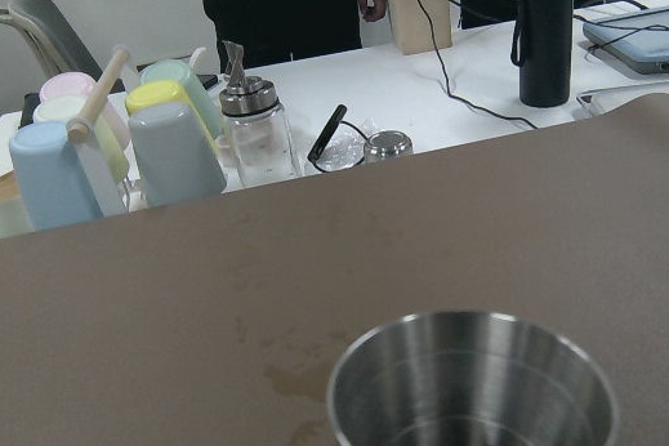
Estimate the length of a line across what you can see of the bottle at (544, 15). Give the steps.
Physical span ≈ 6.9 cm
Opposite edges: (519, 14), (571, 17)
Span in the image = √((571 − 519)² + (17 − 14)²) = 52 px
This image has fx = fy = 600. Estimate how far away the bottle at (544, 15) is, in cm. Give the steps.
Depth = focal length × physical span / span in the image = 600 × 6.9 / 52 = 79.6 cm
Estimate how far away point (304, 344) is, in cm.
35.2
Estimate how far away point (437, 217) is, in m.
0.448
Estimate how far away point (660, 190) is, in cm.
44.4
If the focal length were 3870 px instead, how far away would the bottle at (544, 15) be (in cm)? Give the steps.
Depth = focal length × physical span / span in the image = 3870 × 6.9 / 52 = 513.5 cm
